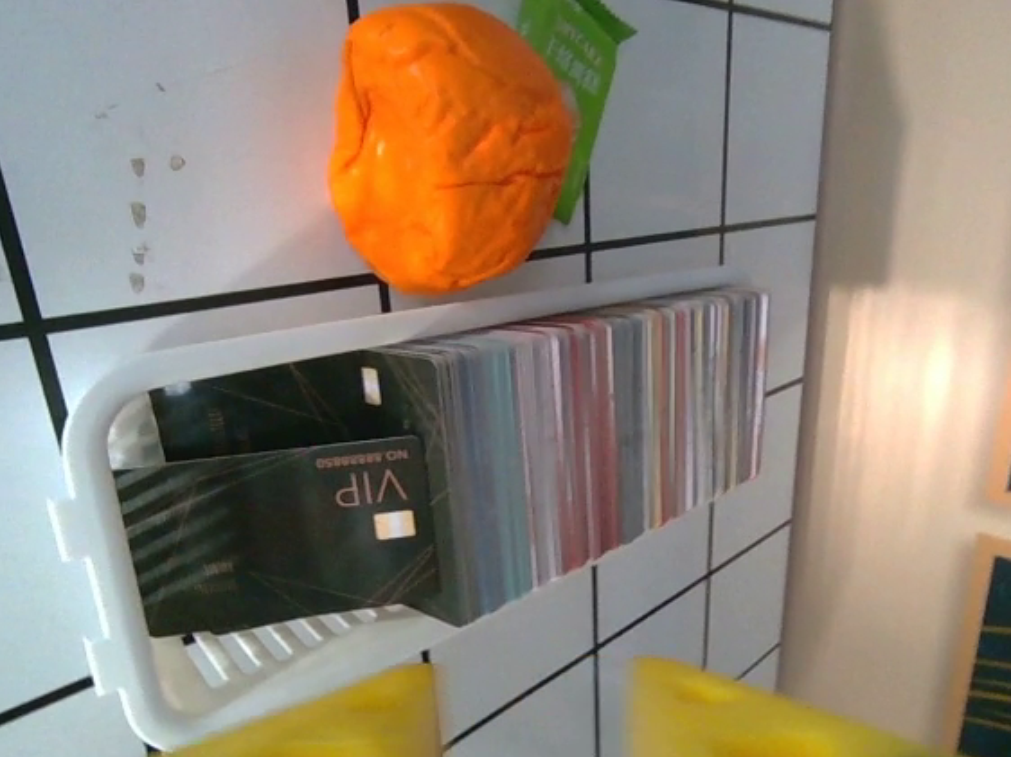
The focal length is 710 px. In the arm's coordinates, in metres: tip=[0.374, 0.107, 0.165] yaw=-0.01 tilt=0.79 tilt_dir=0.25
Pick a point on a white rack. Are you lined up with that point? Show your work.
White rack: at (184, 693)
Where the gripper would land, going straight down: (174, 474)
Error right in the picture ≈ -0.010 m
Error up in the picture ≈ -0.053 m
Picture right, in the arm's axes = (cos(yaw), sin(yaw)) = (cos(-0.01), sin(-0.01)) = (1.000, -0.010)
Picture up, in the arm's axes = (-sin(yaw), cos(yaw)) = (0.010, 1.000)
Move = error right × picture right + error up × picture up = -0.010 × (1.000, -0.010) + (-0.053) × (0.010, 1.000) = (-0.011, -0.053) m
Goal = tip + move = (0.374, 0.107) + (-0.011, -0.053) = (0.363, 0.054) m
Length of the move = √((-0.011)² + (-0.053)²) = 0.054 m
Lined up (within 0.02 m)? 0.054 ≥ 0.02, so no
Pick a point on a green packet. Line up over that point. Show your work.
Green packet: at (576, 33)
Where the gripper would land, going straight down: (174, 474)
Error right in the picture ≈ 0.154 m
Error up in the picture ≈ 0.127 m
Picture right, in the arm's axes = (cos(yaw), sin(yaw)) = (cos(-0.01), sin(-0.01)) = (1.000, -0.010)
Picture up, in the arm's axes = (-sin(yaw), cos(yaw)) = (0.010, 1.000)
Move = error right × picture right + error up × picture up = 0.154 × (1.000, -0.010) + 0.127 × (0.010, 1.000) = (0.155, 0.125) m
Goal = tip + move = (0.374, 0.107) + (0.155, 0.125) = (0.529, 0.232) m
Length of the move = √(0.155² + 0.125²) = 0.199 m
Lined up to begin with (within 0.02 m)? 0.199 ≥ 0.02, so no
